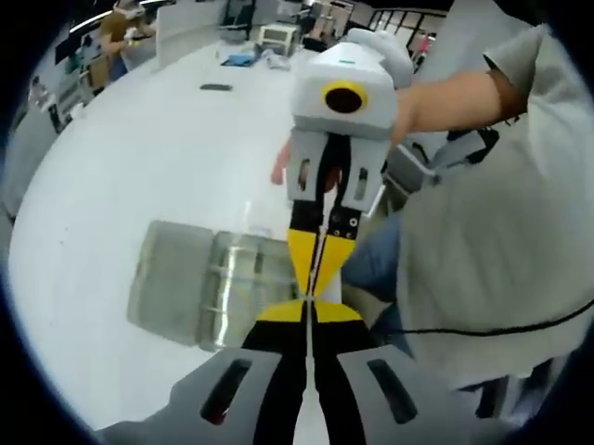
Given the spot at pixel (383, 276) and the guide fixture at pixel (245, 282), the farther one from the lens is the spot at pixel (383, 276).
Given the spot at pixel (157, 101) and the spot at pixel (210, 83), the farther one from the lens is the spot at pixel (210, 83).
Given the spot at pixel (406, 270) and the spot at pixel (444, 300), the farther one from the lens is the spot at pixel (406, 270).
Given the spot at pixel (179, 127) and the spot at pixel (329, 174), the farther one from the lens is the spot at pixel (179, 127).
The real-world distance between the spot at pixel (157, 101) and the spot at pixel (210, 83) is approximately 0.21 m.
